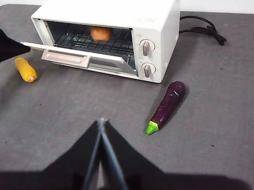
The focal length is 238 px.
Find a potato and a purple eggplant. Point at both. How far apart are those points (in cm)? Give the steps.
Potato: at (100, 33), depth ≈ 62.1 cm
Purple eggplant: at (167, 106), depth ≈ 57.8 cm
Gap across the image ≈ 24.8 cm
Depth gap = 62.1 - 57.8 = 4.3 cm
Distance = √(gap across the image² + depth gap²) = √(24.8² + 4.3²) = 25.2 cm
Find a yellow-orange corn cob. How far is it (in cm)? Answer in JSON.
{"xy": [26, 70], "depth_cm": 75.2}
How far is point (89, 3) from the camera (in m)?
0.640
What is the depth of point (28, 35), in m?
0.952
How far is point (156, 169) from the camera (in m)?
0.083
